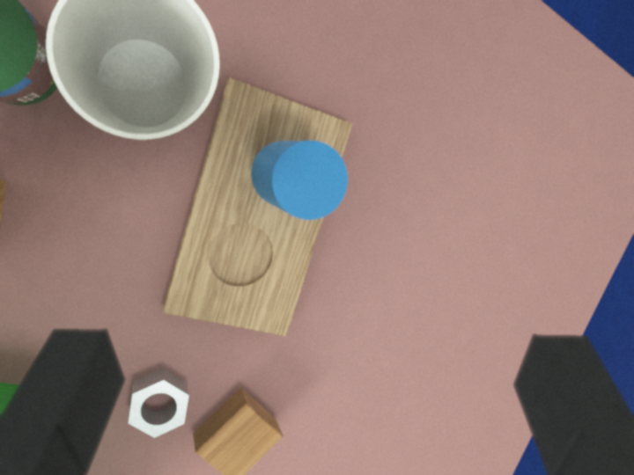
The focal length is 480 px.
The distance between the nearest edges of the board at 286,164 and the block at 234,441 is 0.043 m.
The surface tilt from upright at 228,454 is 90°.
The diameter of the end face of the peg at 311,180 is 0.039 m.
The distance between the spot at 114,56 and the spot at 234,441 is 0.235 m.
